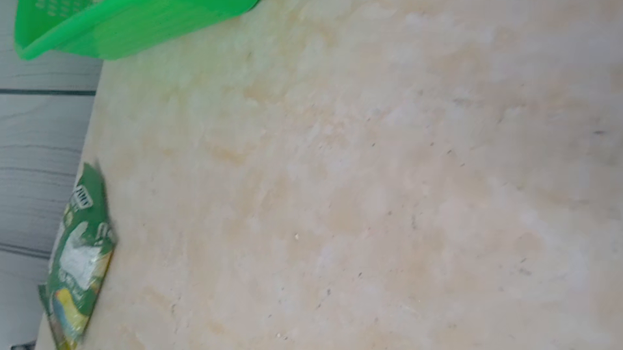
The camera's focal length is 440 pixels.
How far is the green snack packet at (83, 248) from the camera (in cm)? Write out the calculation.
Physical size ≈ 18.2 cm
Endpoints: (54, 341), (104, 183)
Size in the image = √((104 − 54)² + (341 − 183)²) = 166 px
Depth = focal length × physical size ÷ size in the image = 440 × 18.2 ÷ 166 = 48.2 cm
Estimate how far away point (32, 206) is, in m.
0.60
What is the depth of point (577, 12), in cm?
20.2
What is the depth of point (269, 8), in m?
0.36
